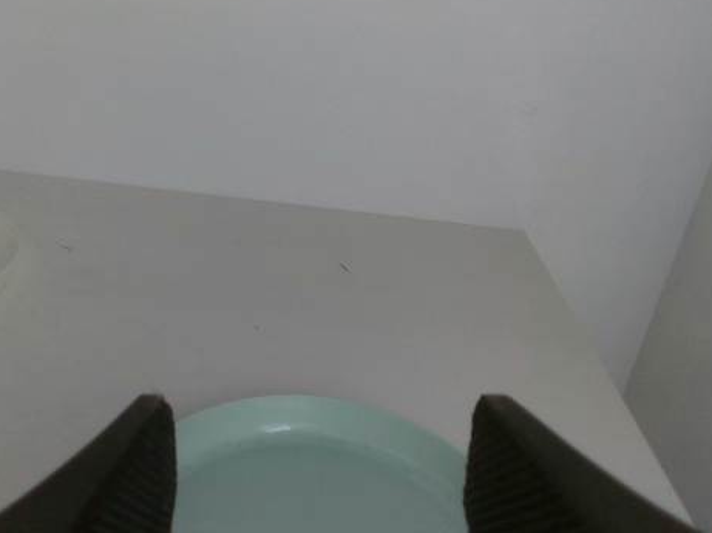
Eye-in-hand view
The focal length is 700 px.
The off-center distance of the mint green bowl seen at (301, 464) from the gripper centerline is 2 mm to the left.
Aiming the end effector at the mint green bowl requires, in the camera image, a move down.
